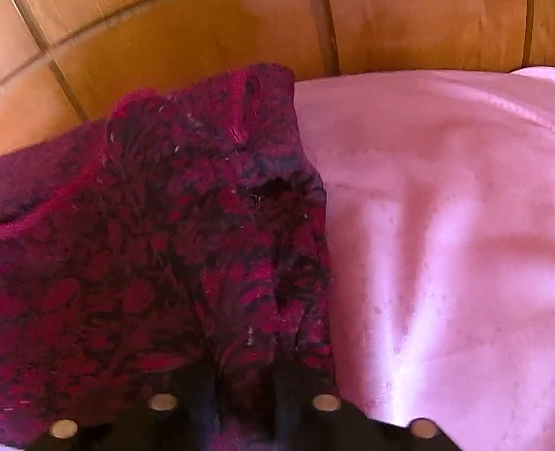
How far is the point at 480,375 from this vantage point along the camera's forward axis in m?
0.14

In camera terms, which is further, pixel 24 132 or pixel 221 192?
pixel 24 132

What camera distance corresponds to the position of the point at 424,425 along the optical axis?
0.07m

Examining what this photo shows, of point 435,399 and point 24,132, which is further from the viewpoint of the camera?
point 24,132

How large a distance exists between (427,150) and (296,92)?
0.593ft

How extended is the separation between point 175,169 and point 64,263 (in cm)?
12.8

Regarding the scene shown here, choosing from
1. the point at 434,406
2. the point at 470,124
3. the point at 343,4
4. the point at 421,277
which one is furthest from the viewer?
the point at 343,4

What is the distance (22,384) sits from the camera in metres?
0.14

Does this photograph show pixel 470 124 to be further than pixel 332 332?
Yes

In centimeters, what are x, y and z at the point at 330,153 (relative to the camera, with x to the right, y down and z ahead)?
(4.6, -6.2, 27.0)

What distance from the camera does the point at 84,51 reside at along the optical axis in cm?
37.4

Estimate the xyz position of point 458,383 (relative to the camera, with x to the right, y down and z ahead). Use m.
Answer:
(0.100, 0.079, 0.137)

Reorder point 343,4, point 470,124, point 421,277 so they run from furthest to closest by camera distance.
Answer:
point 343,4, point 470,124, point 421,277

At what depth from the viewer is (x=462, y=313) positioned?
0.16 m

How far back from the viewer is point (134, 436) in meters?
0.06

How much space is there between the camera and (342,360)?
158 mm

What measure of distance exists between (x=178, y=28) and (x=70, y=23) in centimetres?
16.6

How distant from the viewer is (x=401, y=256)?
7.70 inches

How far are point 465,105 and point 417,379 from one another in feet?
0.99

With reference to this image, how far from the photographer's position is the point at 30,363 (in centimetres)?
15.2

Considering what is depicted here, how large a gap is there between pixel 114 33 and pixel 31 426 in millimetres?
483

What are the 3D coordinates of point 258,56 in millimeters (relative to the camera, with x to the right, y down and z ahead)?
(-22, -259, 444)

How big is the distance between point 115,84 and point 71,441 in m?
0.51
